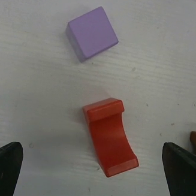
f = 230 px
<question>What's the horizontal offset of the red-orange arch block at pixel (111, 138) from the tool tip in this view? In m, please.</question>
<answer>For the red-orange arch block at pixel (111, 138): 0.016 m to the right.</answer>
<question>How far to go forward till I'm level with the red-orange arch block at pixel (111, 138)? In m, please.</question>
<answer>Looks like 0.044 m.</answer>
